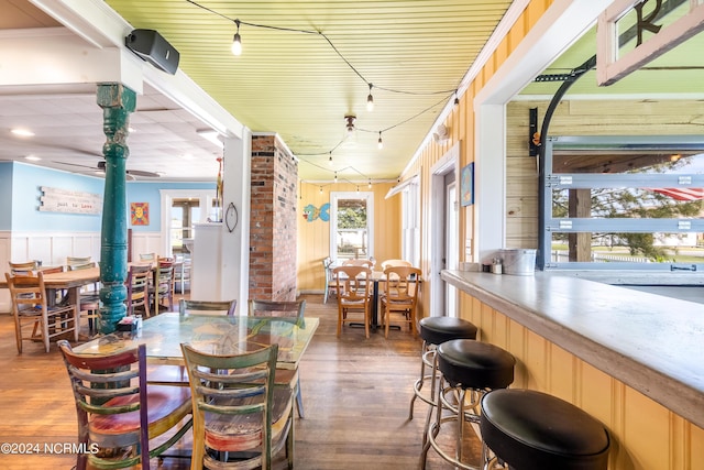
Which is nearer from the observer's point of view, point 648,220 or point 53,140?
point 648,220

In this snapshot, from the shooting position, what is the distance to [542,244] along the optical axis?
2.09 m

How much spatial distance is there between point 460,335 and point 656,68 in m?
2.20

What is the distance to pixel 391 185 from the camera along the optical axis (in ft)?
21.2

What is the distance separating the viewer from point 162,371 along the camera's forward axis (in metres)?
2.16

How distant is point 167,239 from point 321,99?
5525mm

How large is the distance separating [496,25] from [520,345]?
5.85 feet

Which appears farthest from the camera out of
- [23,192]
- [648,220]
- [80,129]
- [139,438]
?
[23,192]

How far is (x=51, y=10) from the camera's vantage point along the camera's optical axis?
4.80 ft

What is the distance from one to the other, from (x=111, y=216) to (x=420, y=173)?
3462mm

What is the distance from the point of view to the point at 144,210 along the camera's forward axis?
21.4 feet

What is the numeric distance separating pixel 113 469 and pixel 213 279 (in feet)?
7.42

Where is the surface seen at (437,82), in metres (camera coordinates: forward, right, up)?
(2.38, 0.68, 1.22)

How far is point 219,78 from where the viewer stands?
7.82 feet

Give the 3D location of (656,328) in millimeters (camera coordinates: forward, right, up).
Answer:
(778, 794, -244)

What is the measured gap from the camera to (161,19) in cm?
173

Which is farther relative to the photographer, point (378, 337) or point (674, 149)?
point (378, 337)

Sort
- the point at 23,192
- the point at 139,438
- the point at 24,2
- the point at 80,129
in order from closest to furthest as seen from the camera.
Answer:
the point at 139,438
the point at 24,2
the point at 80,129
the point at 23,192

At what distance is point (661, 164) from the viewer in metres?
2.24

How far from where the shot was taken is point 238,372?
1.91 meters

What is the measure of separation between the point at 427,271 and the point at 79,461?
11.2 feet

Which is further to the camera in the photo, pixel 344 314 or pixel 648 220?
pixel 344 314

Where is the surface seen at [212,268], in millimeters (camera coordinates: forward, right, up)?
(3455, -1614, -383)
